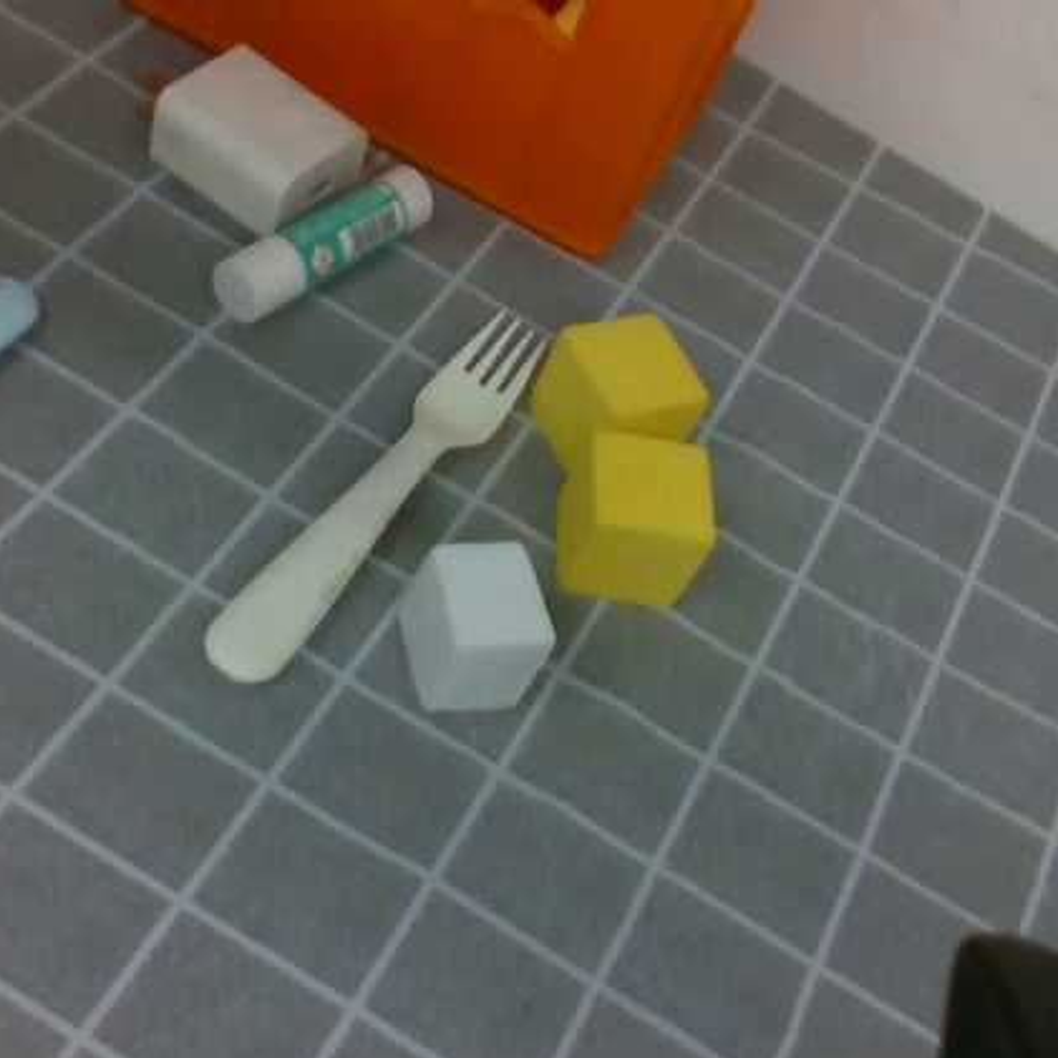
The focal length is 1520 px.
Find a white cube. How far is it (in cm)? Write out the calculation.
Location: (479, 625)
Opposite edges: (458, 544), (494, 709)
Size in the image = sqrt((494 - 458)^2 + (709 - 544)^2) = 169 px
Actual size: about 4.6 cm
Depth = focal length * actual size / size in the image = 1520 * 4.6 / 169 = 41.4 cm
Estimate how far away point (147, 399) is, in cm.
43.7
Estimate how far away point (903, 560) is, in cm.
48.5
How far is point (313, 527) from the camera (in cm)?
41.5
